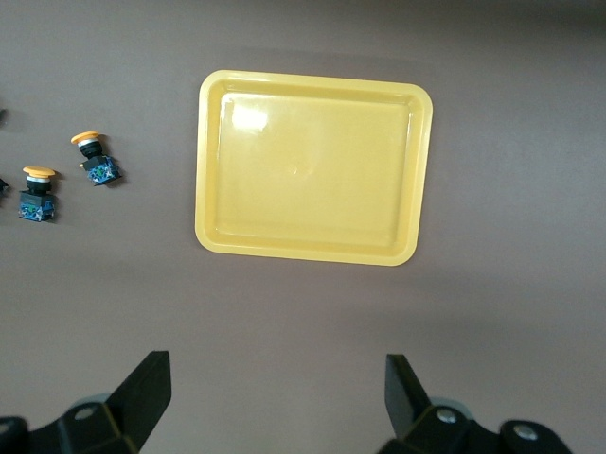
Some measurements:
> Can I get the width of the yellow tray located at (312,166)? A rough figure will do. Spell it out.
thirty-four centimetres
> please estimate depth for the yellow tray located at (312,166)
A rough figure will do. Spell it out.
fifty-six centimetres
